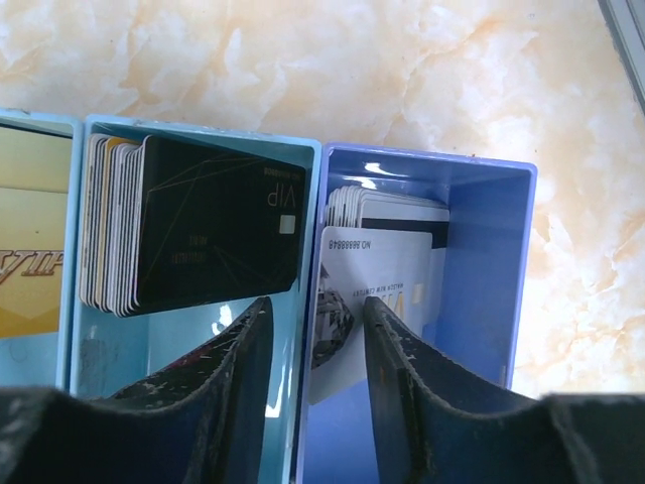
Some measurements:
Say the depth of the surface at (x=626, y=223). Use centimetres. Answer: Looks like 22.6 cm.
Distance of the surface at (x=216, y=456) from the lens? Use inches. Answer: Close to 2.5 in.
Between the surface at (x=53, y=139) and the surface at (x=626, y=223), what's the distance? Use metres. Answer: The distance is about 0.269 m.
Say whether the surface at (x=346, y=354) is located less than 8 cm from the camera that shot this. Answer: no
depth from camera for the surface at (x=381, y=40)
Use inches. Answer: 8.3 in from the camera.
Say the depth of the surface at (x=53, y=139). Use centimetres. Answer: Somewhere near 15.9 cm.
